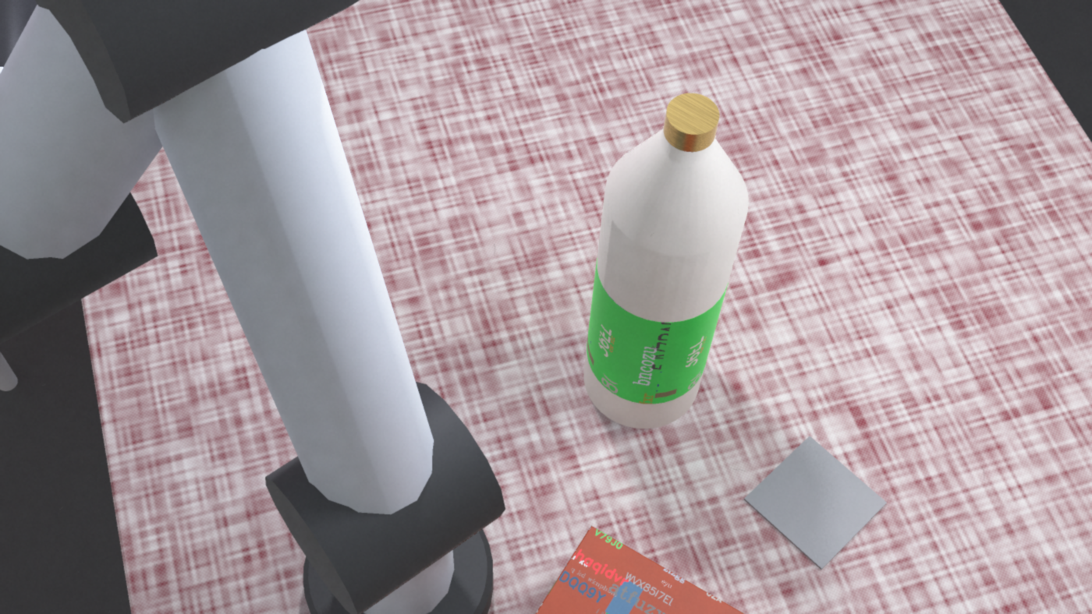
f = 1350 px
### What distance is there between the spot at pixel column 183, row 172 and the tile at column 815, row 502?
562 mm.

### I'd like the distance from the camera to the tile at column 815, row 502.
970 mm.

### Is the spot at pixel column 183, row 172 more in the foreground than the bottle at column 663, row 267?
Yes.

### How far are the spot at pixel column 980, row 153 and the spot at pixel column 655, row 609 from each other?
528 mm.

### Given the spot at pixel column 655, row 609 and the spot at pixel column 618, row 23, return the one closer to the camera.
The spot at pixel column 655, row 609.

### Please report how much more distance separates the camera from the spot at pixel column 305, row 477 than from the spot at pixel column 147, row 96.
249 mm.

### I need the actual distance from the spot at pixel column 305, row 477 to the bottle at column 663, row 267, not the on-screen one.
245 mm.

